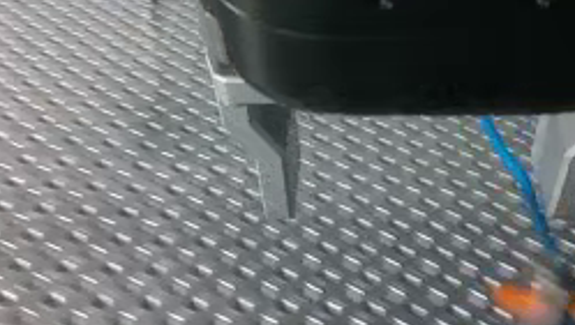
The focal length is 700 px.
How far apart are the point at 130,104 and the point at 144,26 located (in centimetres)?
11.4

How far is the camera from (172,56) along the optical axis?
1.674ft

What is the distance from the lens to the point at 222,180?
39.6cm

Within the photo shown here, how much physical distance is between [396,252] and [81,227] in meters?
0.156

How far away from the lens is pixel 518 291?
0.337 meters

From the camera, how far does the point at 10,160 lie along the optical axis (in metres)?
0.399

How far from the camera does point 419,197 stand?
0.395 meters

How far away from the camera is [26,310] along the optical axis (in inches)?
12.38

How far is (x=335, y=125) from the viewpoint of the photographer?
0.450 m

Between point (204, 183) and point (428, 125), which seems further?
point (428, 125)

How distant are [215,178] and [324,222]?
0.220 feet

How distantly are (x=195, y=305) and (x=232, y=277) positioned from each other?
22mm

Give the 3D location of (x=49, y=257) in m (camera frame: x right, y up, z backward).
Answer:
(-0.110, -0.044, -0.342)

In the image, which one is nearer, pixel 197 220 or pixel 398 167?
pixel 197 220

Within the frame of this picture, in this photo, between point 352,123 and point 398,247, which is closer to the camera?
point 398,247

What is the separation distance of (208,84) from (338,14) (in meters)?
0.395

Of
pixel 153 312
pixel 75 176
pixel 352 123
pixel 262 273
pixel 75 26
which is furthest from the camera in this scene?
pixel 75 26

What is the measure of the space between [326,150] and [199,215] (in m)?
0.095

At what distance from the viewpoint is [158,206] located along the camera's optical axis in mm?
375

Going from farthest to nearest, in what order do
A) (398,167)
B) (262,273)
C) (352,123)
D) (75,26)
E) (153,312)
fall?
(75,26) → (352,123) → (398,167) → (262,273) → (153,312)

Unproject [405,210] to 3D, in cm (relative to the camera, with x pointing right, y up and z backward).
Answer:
(6.5, -2.7, -38.3)

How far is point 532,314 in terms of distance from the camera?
32.5 cm

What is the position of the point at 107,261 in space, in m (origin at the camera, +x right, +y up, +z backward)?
(-0.083, -0.046, -0.340)
